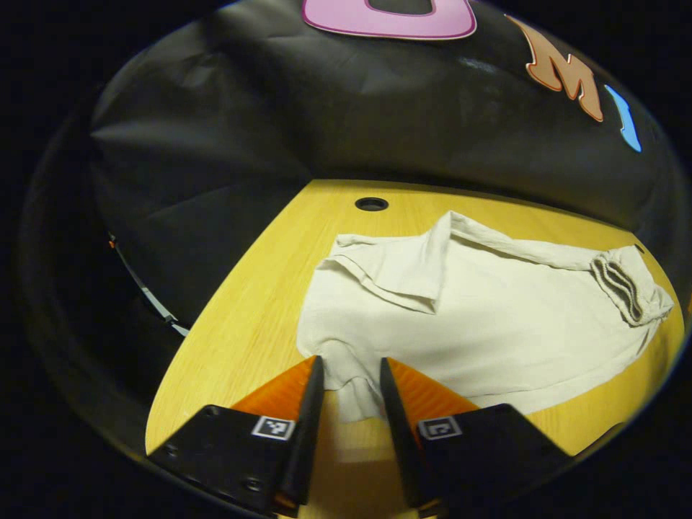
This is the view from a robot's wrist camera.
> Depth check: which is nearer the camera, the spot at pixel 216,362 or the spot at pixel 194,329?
Going with the spot at pixel 216,362.
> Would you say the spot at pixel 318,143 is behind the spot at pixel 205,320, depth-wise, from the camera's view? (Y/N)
Y
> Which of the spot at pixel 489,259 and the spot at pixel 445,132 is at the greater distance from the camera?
The spot at pixel 445,132 is more distant.
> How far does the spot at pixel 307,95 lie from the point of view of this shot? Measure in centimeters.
It's roughly 26.6 cm from the lens.
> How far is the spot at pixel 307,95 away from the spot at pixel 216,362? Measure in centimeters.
Close to 39.6 cm.
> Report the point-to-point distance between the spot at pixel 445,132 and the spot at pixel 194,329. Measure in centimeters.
The distance is about 44.1 cm.
